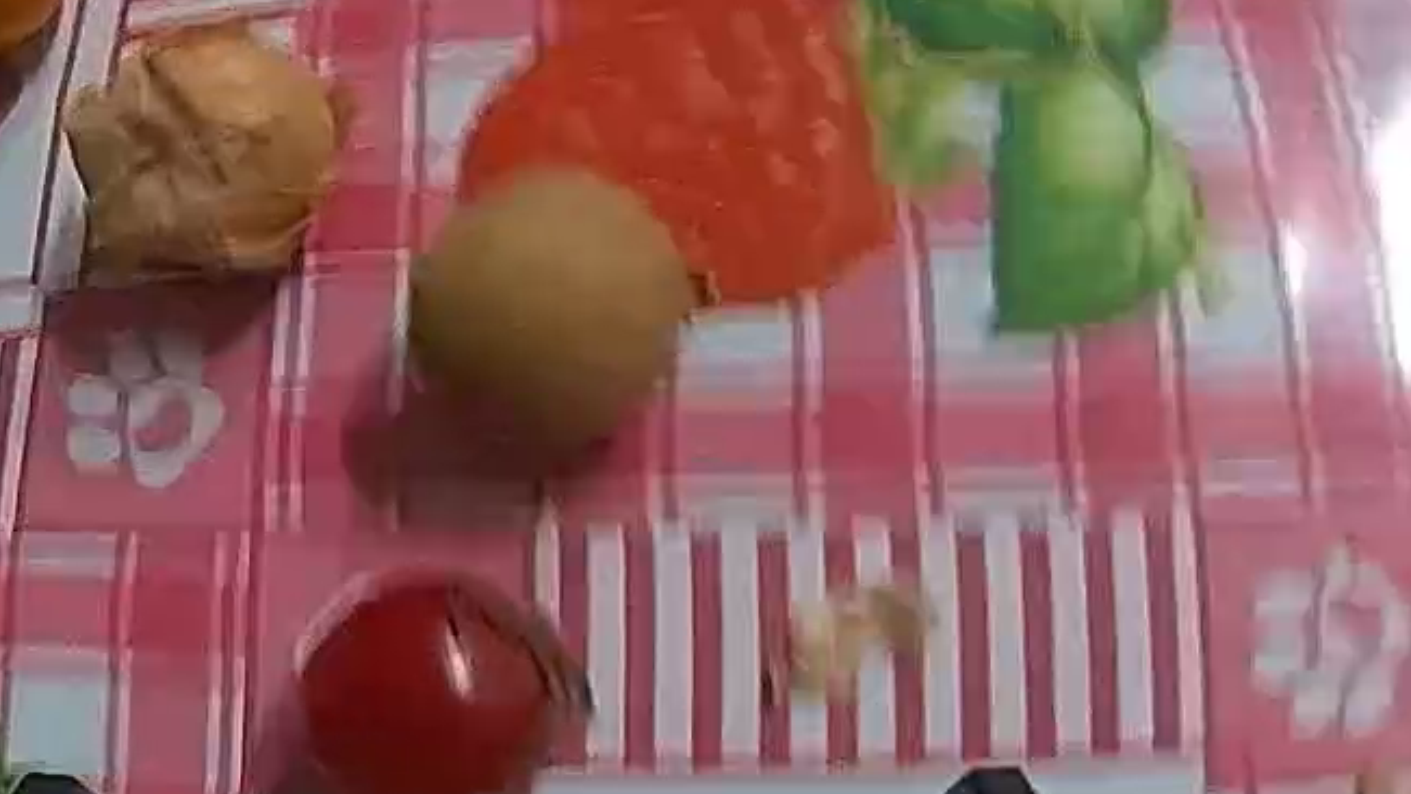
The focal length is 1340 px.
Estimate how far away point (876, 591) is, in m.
0.13
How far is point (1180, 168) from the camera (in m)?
0.13
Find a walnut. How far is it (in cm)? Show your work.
Location: (202, 152)
Edge pixels: (76, 169), (339, 137)
Span in the image = √((339 − 76)² + (169 − 137)²) = 265 px
Physical span ≈ 2.7 cm
Distance = focal length × physical span ÷ span in the image = 1340 × 2.7 ÷ 265 = 13.7 cm
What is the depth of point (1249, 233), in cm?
12.8
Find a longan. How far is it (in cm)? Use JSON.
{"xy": [549, 311], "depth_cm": 11.8}
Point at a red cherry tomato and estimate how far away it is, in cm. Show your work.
Location: (430, 688)
Edge pixels: (334, 620), (529, 776)
Span in the image = √((529 − 334)² + (776 − 620)²) = 250 px
Physical span ≈ 2.2 cm
Distance = focal length × physical span ÷ span in the image = 1340 × 2.2 ÷ 250 = 11.8 cm
